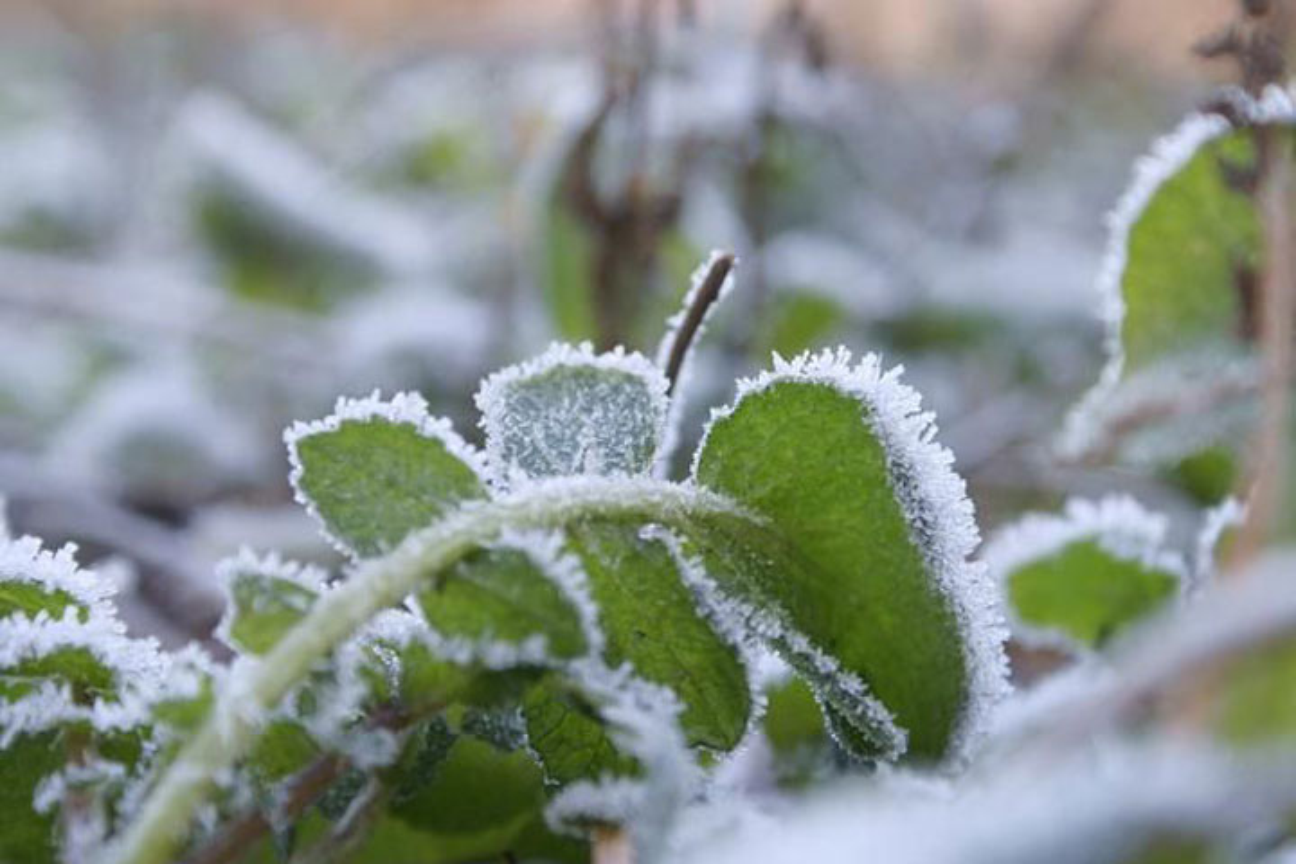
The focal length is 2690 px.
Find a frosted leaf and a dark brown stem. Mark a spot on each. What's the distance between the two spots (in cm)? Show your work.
Frosted leaf: pixel (859, 540), depth ≈ 13.5 cm
Dark brown stem: pixel (697, 315), depth ≈ 15.0 cm
Difference in the image plane ≈ 1.4 cm
Depth difference = 15.0 - 13.5 = 1.5 cm
Total distance = √(difference in the image plane² + depth difference²) = √(1.4² + 1.5²) = 2.1 cm
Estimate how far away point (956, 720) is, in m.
0.135
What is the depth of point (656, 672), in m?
0.136
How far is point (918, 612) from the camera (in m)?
0.134
